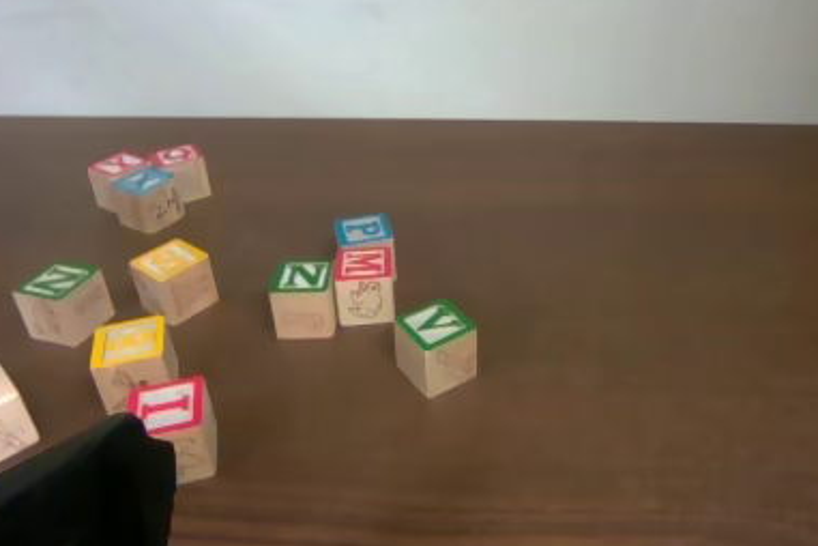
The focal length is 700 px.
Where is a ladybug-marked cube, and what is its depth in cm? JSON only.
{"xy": [63, 299], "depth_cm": 34.7}
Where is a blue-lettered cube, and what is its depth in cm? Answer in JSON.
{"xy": [144, 196], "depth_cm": 44.4}
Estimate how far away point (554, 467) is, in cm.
29.9
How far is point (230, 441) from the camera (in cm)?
30.7
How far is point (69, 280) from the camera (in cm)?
35.9
